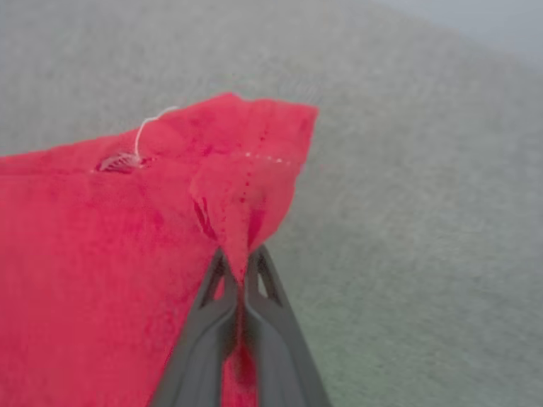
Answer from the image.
I'd like the distance from the camera to the point at column 54, row 336. Measure in inches. 5.7
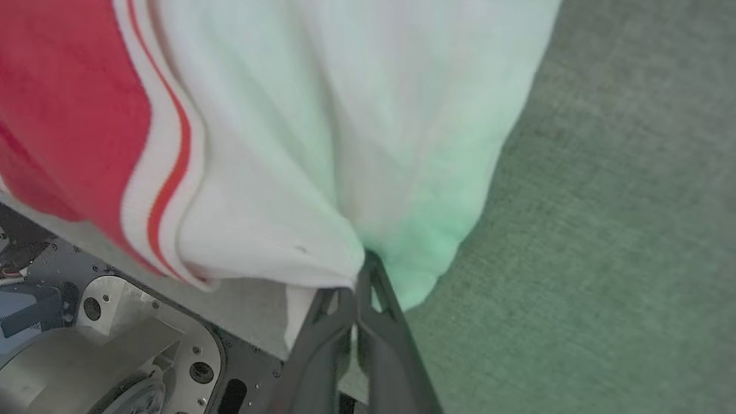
I'd like the distance from the camera to the point at column 675, row 409. Measure in inches. 4.1
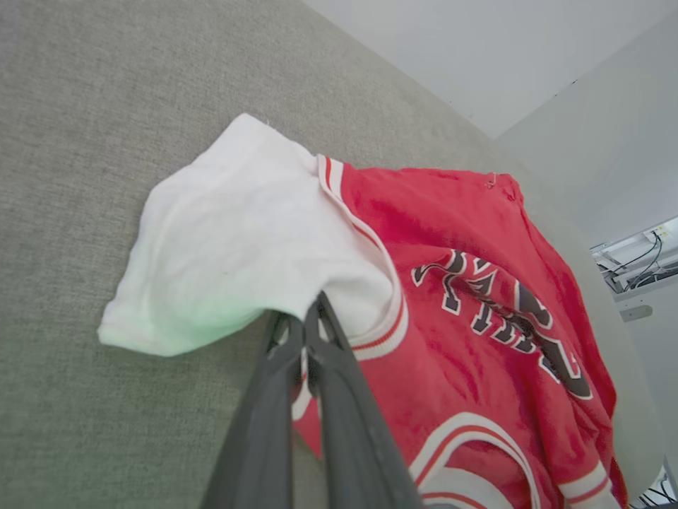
I'd like the distance from the camera to the point at column 580, row 91. Measure in inches. 29.9
